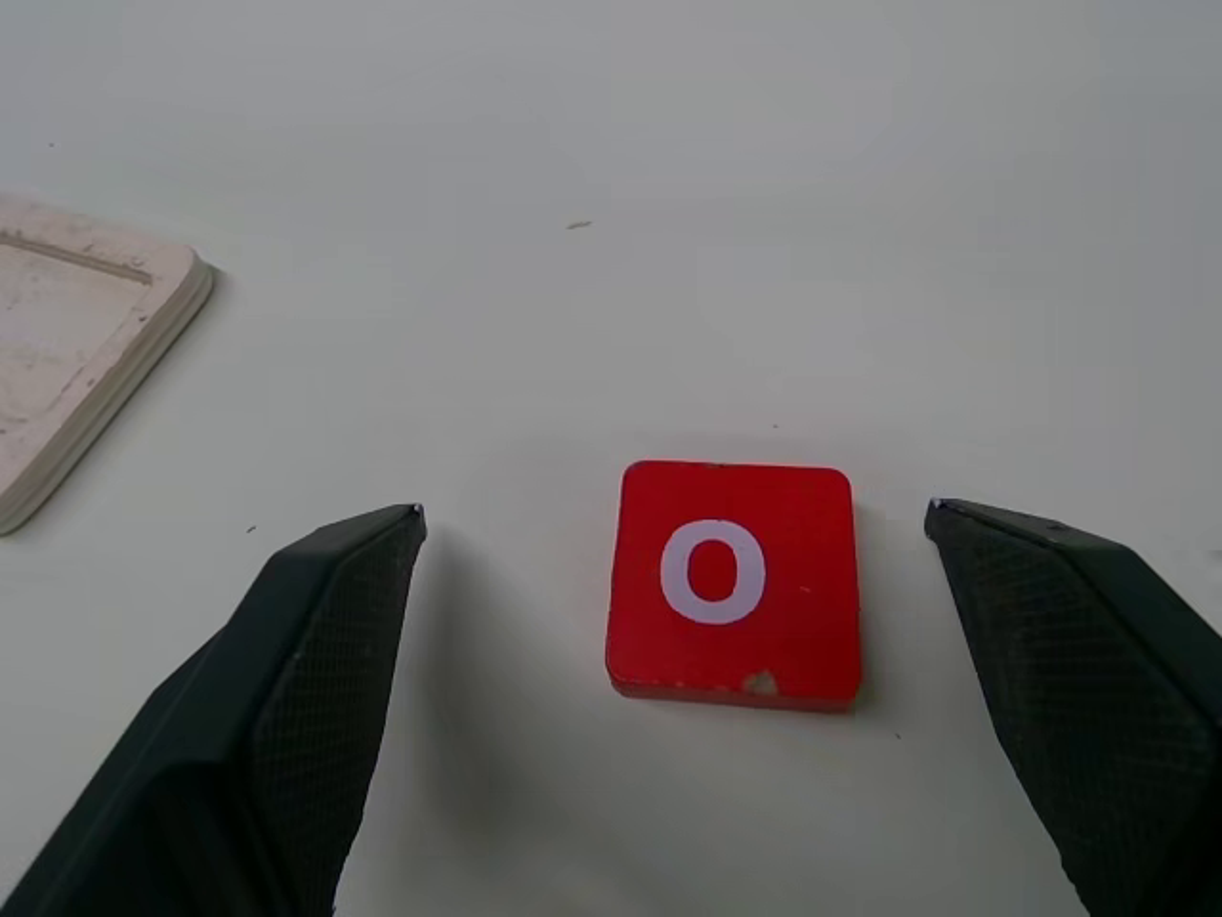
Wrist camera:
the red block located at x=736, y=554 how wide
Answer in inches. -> Approx. 1.3 inches.
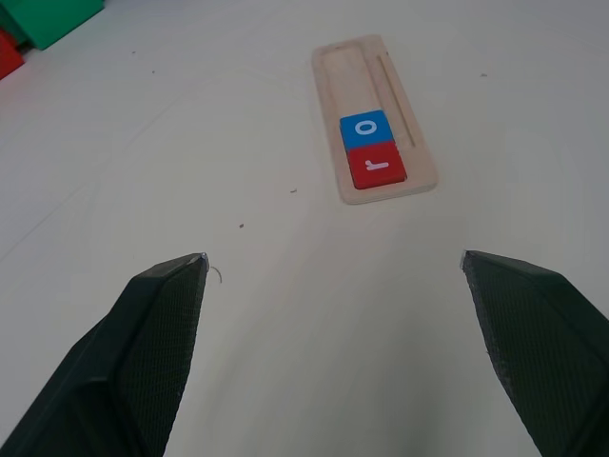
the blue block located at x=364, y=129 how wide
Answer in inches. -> Approx. 1.3 inches.
